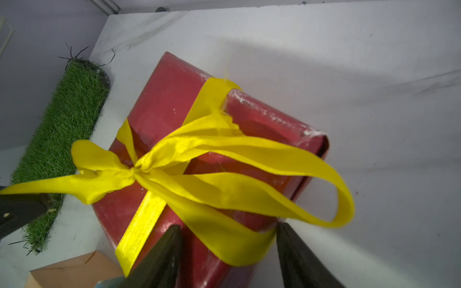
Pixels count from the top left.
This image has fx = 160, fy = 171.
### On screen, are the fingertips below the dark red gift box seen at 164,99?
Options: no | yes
yes

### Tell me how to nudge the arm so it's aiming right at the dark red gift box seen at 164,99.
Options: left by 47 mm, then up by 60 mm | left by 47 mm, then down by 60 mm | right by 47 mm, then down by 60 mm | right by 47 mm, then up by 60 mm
left by 47 mm, then up by 60 mm

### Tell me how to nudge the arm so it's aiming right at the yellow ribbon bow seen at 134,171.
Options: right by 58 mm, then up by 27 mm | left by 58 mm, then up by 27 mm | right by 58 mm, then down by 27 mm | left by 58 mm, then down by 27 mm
left by 58 mm, then up by 27 mm

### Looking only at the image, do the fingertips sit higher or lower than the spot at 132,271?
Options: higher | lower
higher

